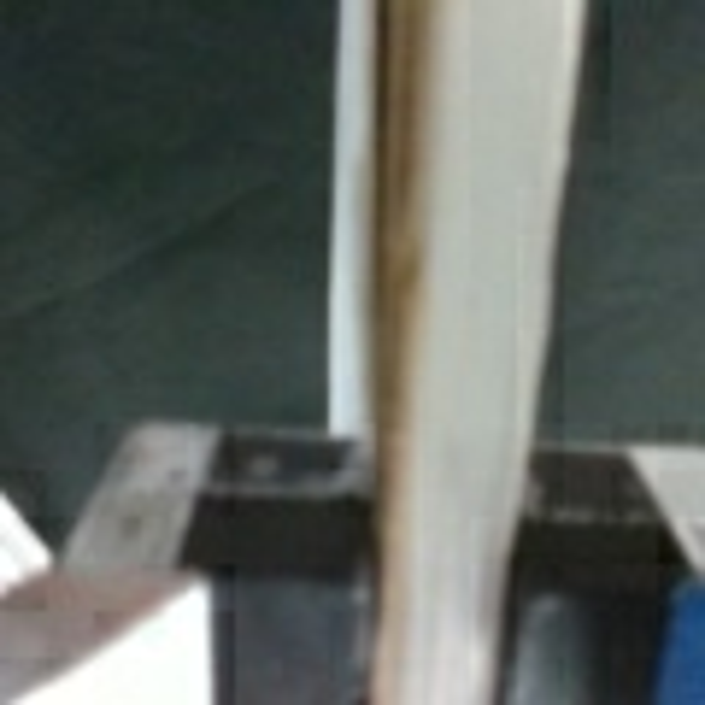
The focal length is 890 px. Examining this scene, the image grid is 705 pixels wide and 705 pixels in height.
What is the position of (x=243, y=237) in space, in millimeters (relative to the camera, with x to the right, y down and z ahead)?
(-101, -105, 652)

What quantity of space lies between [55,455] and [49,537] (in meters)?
0.096

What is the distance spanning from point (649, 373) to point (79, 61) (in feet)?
1.468

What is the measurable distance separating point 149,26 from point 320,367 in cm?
26.7

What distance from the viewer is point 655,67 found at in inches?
21.59

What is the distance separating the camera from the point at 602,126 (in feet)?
1.857

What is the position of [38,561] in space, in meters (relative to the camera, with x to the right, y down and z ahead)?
(-0.232, 0.122, 0.608)

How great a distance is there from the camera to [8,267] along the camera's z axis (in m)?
0.695

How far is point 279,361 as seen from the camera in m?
0.703

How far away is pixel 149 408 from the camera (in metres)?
0.745

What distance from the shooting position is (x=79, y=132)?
2.074 ft

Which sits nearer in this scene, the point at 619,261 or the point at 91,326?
the point at 619,261

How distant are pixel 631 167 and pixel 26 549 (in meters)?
0.470

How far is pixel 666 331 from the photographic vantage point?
61.8 centimetres

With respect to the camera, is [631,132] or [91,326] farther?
[91,326]

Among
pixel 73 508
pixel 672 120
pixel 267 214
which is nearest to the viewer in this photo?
pixel 672 120

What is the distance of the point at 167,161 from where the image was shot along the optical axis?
63.1 centimetres

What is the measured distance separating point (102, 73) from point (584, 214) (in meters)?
0.338

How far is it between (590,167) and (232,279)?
271mm

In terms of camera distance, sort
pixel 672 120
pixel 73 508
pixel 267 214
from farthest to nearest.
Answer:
pixel 73 508 → pixel 267 214 → pixel 672 120

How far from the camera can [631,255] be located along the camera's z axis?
59.9cm

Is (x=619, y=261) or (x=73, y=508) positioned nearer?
(x=619, y=261)

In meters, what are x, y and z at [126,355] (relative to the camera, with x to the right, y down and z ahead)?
(-0.206, -0.020, 0.722)
